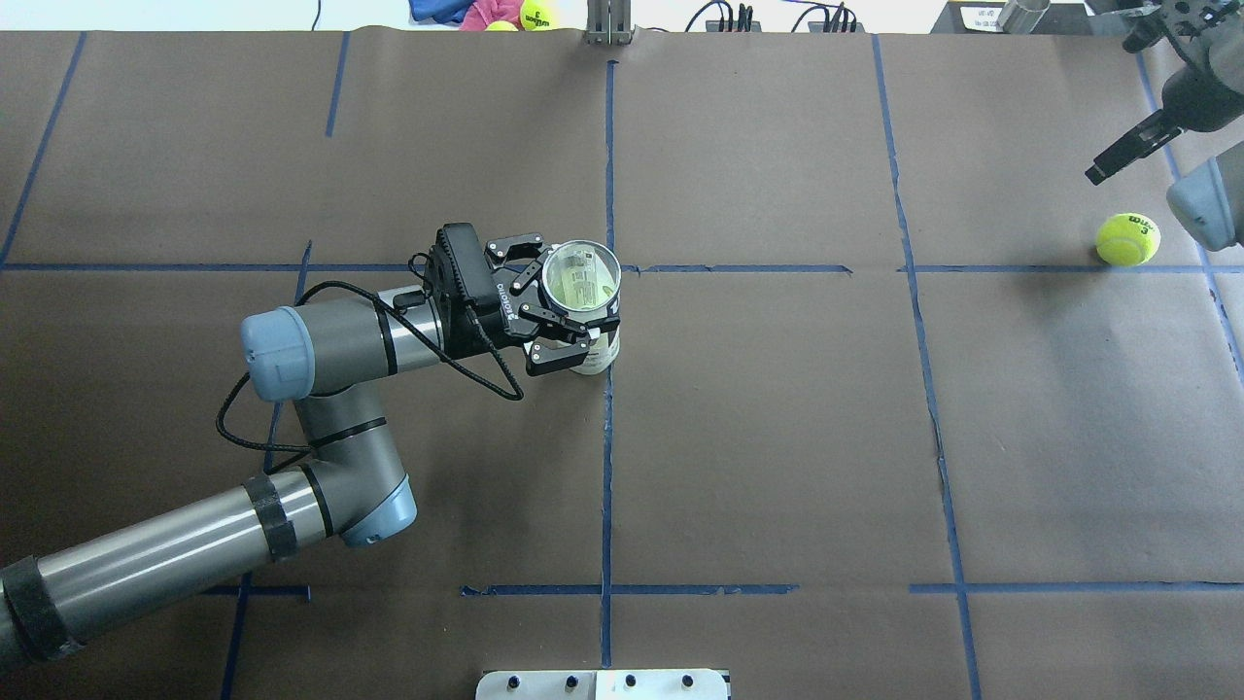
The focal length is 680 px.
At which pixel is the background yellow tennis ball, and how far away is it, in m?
(534, 15), 1.120 m
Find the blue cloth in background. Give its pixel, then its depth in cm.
(422, 12), 117.6 cm
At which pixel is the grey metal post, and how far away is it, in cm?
(608, 21), 99.0 cm
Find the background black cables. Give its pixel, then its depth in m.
(744, 21), 1.107 m
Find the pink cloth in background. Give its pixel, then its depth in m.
(483, 13), 1.161 m
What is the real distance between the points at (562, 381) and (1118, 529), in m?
0.673
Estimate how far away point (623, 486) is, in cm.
79.2
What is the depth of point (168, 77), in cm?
99.7
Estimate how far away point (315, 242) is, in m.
0.903
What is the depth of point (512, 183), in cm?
94.0
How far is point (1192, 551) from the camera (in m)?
0.784
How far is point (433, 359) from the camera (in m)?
0.608
